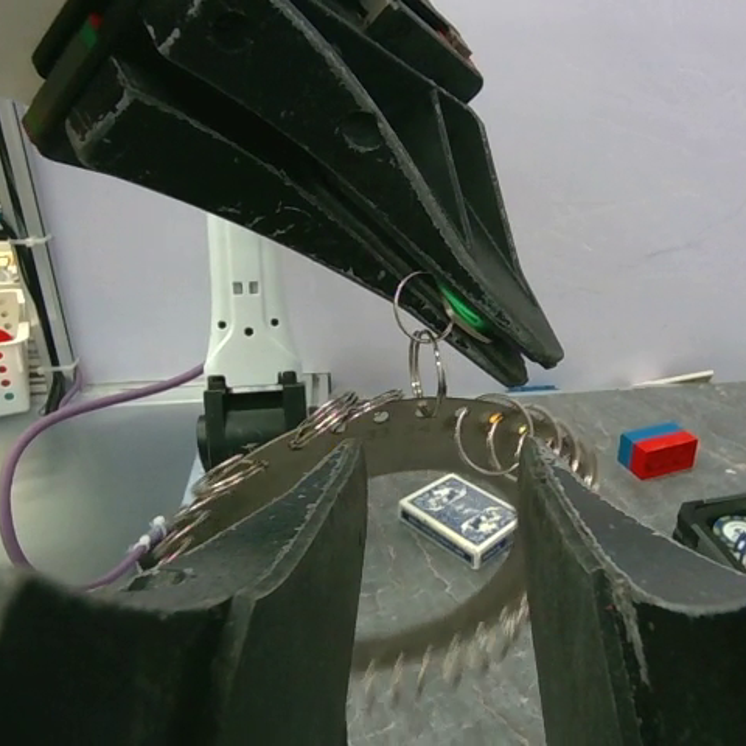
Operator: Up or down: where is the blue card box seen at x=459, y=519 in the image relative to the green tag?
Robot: down
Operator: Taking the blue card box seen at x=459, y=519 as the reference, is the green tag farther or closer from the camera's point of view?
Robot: closer
